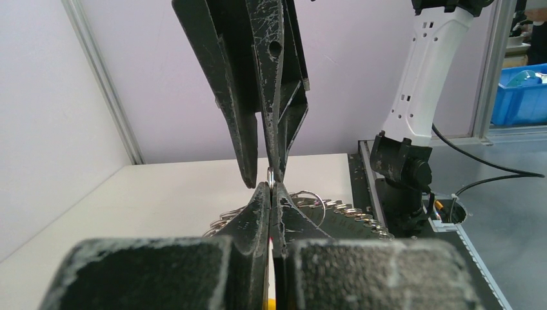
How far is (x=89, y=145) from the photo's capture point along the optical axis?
2.516 ft

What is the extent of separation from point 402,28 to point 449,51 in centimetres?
31.6

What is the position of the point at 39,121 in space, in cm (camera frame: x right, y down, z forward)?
(-54.9, -8.4, 64.0)

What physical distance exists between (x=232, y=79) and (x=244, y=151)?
45 mm

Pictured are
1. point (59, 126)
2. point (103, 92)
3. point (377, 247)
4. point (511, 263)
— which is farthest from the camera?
point (103, 92)

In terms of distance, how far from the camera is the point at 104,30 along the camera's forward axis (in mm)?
762

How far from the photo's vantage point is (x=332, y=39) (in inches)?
26.99

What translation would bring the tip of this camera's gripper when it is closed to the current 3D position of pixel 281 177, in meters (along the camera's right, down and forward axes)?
(0.006, -0.005, 0.018)

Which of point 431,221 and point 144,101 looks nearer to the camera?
point 431,221

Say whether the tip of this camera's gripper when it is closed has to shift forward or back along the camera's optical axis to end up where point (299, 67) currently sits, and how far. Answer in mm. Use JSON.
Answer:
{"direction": "forward", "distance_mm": 49}

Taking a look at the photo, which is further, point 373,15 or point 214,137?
point 214,137

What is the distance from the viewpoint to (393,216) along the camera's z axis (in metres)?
0.483

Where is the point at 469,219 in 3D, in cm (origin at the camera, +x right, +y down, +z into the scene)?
(33.0, 10.7, 47.0)

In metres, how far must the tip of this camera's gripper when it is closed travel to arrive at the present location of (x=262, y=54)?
0.078

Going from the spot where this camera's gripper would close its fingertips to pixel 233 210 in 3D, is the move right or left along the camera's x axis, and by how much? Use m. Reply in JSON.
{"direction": "left", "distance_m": 0.088}

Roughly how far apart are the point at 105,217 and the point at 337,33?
2.311 ft

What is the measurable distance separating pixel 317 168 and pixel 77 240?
1.831 feet

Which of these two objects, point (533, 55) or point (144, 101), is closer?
point (144, 101)

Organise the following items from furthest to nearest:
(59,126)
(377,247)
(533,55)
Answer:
(533,55)
(59,126)
(377,247)

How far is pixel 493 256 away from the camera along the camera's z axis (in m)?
0.399

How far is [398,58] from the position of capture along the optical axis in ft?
2.242

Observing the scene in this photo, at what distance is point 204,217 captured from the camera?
0.589m

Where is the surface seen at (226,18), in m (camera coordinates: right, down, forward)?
(-0.031, -0.085, 0.171)

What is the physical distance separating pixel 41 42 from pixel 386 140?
0.799m

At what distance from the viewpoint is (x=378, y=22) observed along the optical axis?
653mm

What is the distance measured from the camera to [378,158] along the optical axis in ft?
1.497

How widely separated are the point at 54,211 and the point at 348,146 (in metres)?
0.775
